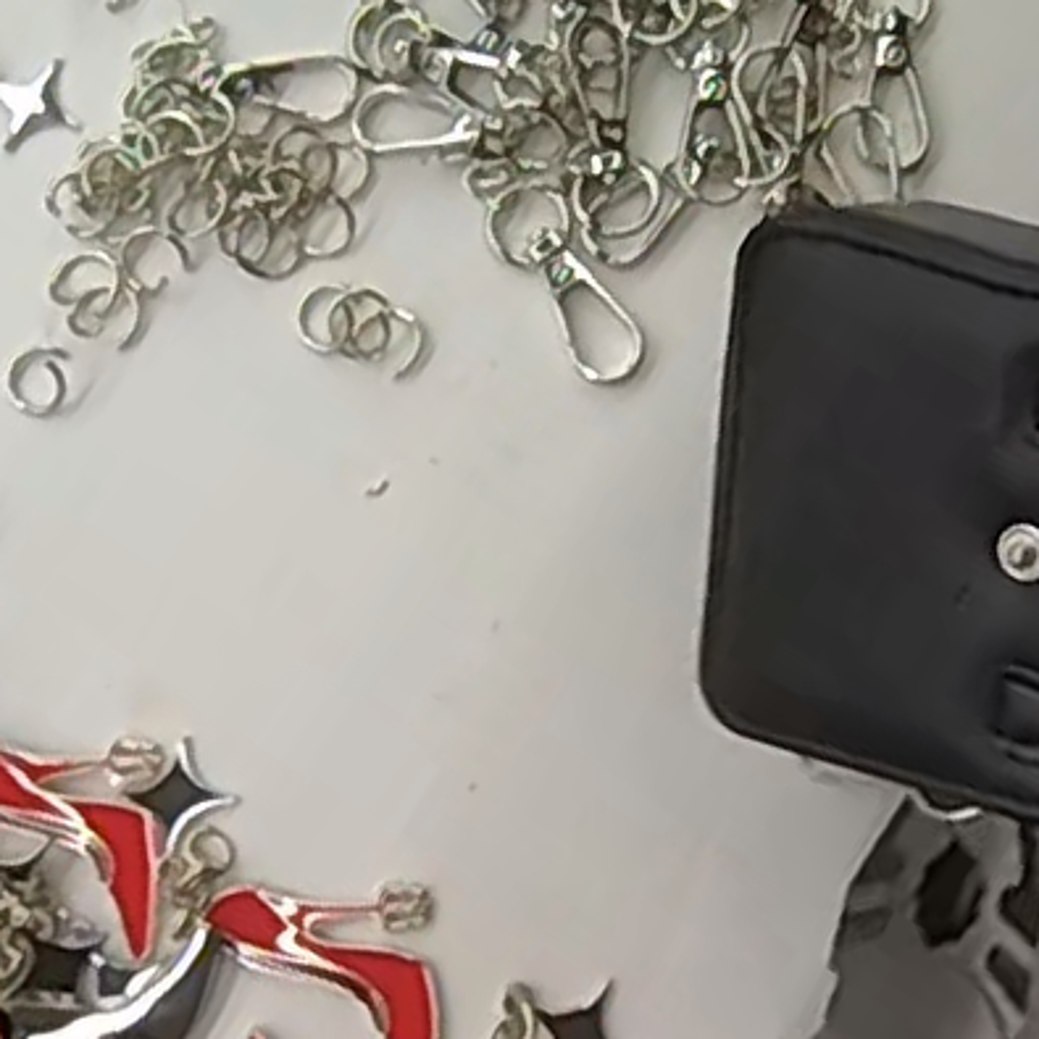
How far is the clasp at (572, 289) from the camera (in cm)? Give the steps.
Edge pixels: (510, 188), (624, 385)
Real size ≈ 4.0 cm
Size in the image = sqrt((624 - 510)^2 + (385 - 188)^2) = 228 px
Focal length ≈ 1490 px
Depth = focal length * real size / size in the image = 1490 * 4.0 / 228 = 26.1 cm
